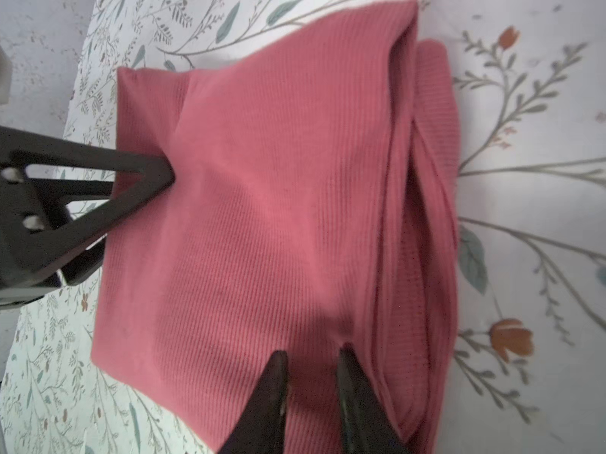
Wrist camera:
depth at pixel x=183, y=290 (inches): 5
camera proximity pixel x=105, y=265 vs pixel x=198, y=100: pixel x=198, y=100
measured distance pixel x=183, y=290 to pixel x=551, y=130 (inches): 6
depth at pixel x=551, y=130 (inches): 3
